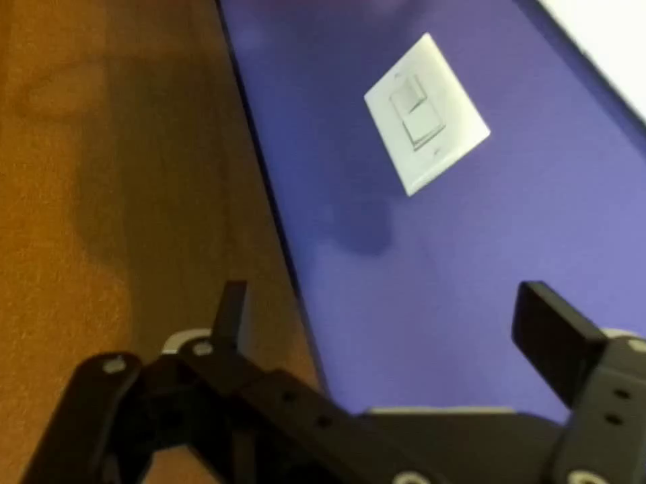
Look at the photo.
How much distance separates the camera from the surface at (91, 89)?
~17.4 in.
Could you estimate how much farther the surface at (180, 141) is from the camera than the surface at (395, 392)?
~3.6 in.
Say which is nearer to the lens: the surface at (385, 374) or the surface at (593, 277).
The surface at (593, 277).
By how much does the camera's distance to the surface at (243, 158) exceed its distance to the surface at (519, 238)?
~8.0 in.
